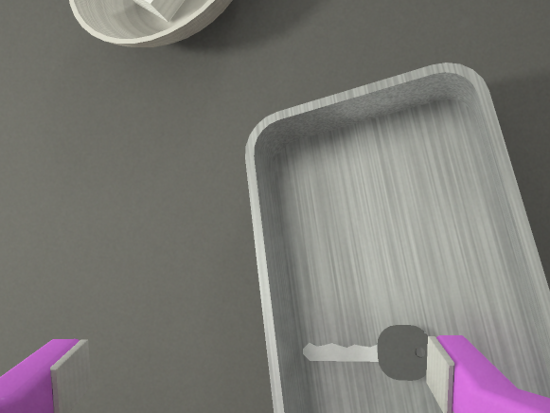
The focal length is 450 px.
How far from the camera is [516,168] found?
0.623ft

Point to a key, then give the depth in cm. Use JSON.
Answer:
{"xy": [386, 352], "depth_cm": 18.7}

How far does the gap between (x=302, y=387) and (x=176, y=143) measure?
0.148 m

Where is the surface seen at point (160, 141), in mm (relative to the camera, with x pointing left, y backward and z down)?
(66, -267, -38)

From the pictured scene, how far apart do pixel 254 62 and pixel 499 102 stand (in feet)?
0.429

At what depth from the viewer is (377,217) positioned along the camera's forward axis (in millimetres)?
205

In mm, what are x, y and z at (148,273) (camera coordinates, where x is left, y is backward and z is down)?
(68, -249, 36)

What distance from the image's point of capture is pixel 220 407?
215mm

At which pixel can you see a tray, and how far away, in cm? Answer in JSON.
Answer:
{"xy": [395, 249], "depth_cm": 19.9}

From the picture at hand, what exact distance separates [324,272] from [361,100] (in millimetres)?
79

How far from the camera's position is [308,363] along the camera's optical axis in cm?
20.1

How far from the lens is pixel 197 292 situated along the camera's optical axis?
0.235m

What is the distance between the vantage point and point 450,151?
0.200 meters

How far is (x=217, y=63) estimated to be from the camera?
0.871 feet

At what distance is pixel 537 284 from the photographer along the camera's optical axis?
0.153m
